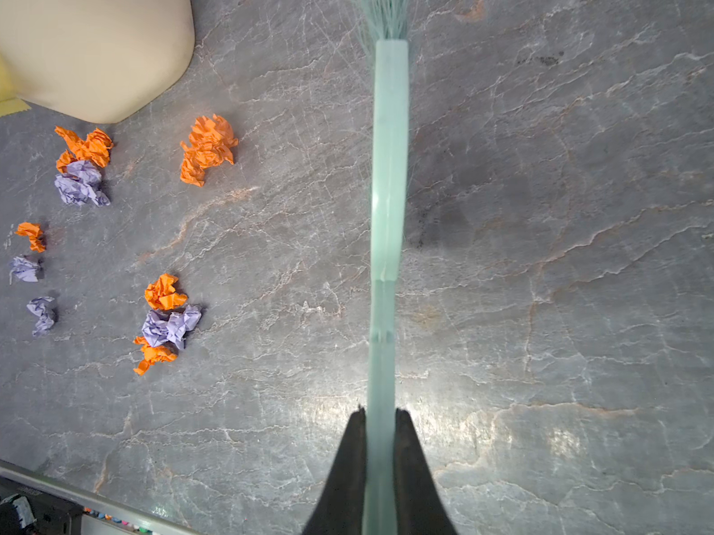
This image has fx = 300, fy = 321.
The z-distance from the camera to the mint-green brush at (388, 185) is 3.3 in.
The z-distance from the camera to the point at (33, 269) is 16.5 in.
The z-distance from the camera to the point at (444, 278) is 8.4 in.
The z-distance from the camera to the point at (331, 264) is 9.9 in.
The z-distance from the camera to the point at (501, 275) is 7.8 in.
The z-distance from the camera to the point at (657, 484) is 6.4 in.
